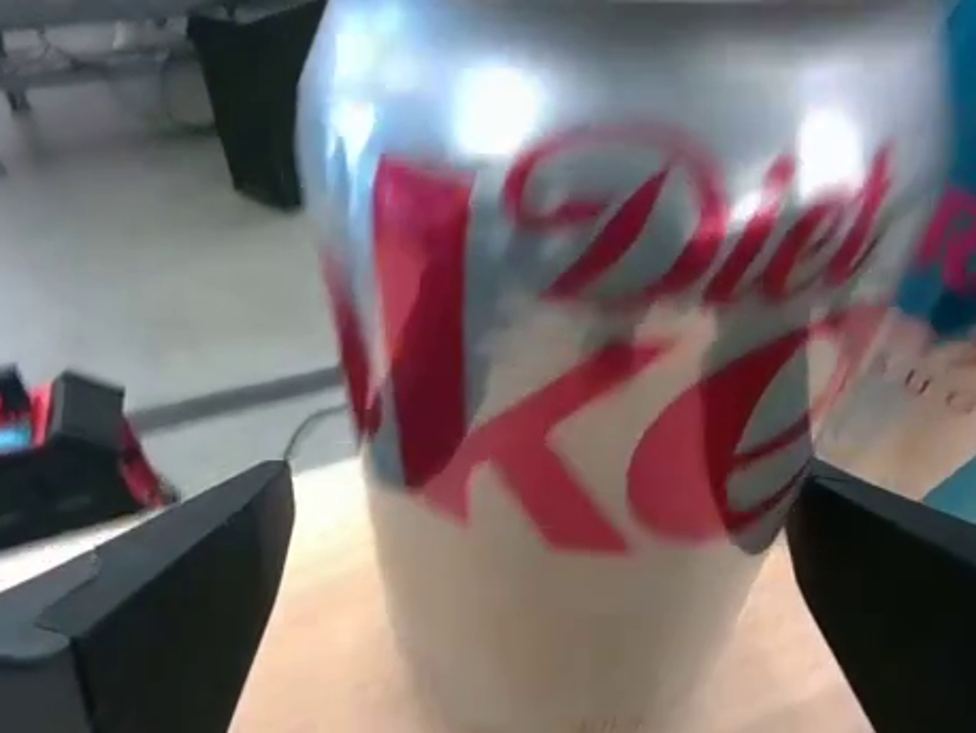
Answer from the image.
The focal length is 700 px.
| the Diet Coke can located at (623, 182) z distance from camera | 54 mm |
| the Diet Coke can located at (623, 182) alignment move from the gripper's centerline | 0 mm to the right; 51 mm up |
